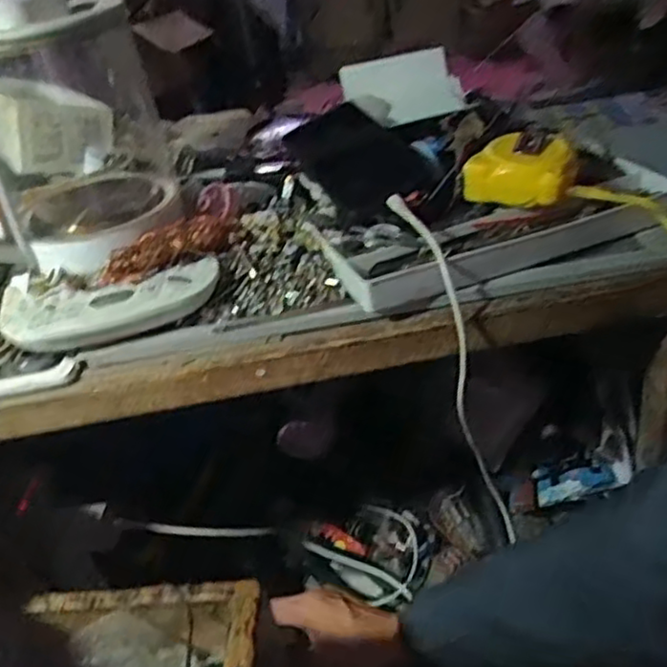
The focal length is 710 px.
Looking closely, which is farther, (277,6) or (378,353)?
(277,6)

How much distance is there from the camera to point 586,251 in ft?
1.781

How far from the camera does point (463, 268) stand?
517 millimetres

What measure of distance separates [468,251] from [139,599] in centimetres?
33.2

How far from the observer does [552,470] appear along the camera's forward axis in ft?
2.565

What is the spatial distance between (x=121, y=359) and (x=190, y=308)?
6.3cm

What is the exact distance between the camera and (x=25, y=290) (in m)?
0.554

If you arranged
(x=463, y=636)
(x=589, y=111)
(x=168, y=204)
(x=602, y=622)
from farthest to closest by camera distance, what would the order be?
(x=589, y=111)
(x=168, y=204)
(x=463, y=636)
(x=602, y=622)

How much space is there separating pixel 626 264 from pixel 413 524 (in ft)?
1.407

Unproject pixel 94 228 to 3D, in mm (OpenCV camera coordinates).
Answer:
(-196, -86, 580)

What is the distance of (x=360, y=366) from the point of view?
527 millimetres

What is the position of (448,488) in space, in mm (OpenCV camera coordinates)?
(142, 191, 875)

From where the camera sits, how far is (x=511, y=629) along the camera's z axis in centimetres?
53.0

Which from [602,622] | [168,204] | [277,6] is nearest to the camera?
[602,622]

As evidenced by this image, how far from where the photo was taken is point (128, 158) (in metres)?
0.695

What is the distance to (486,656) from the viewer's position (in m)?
0.550

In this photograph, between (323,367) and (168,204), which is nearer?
(323,367)

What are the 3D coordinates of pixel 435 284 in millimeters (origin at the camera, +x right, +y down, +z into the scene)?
(73, -35, 510)

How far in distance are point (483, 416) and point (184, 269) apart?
1.355ft

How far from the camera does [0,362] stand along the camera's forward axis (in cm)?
54.1

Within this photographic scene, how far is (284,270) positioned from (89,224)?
0.166m

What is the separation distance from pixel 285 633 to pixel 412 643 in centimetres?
11.4

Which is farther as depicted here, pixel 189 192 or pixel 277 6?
pixel 277 6
